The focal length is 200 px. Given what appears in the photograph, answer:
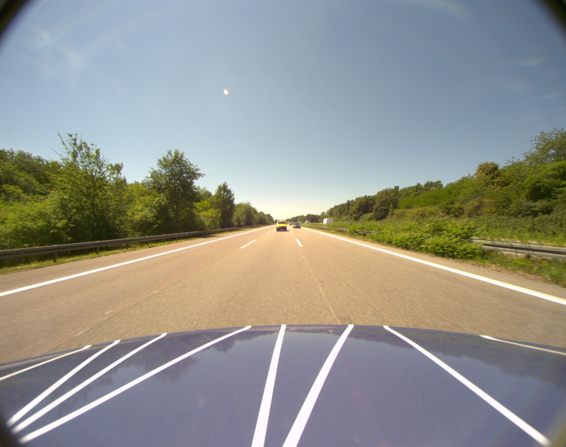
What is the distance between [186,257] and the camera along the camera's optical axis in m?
10.4

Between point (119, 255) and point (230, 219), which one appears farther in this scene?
point (230, 219)

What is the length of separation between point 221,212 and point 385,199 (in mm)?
52222

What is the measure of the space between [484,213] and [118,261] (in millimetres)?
44704

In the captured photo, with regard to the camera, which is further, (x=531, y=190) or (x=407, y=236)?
(x=531, y=190)

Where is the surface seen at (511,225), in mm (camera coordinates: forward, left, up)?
(25797, -29528, -21)

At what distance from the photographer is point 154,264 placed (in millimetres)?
8545

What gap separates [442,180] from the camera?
220 ft

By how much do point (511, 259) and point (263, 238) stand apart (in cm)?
1693

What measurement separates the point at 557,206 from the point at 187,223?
1786 inches

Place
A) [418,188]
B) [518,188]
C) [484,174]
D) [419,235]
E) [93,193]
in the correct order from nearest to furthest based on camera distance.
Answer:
[419,235] < [93,193] < [518,188] < [484,174] < [418,188]

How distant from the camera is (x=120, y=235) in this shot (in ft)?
51.9

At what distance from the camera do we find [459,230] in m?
8.47

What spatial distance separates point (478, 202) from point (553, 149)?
9558 millimetres

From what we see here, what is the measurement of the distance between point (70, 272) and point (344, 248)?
12378 millimetres

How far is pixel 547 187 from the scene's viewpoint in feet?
77.5

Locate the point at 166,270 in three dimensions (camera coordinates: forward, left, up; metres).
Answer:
(7.40, 4.37, -1.67)

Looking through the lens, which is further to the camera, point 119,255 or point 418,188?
point 418,188

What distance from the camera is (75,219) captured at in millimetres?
12464

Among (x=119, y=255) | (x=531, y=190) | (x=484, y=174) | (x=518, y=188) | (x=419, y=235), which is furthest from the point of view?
(x=484, y=174)

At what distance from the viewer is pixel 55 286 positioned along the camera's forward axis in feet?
19.7

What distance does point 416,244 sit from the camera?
9.60m

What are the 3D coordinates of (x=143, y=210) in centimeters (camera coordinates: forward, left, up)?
(2104, 1493, 166)
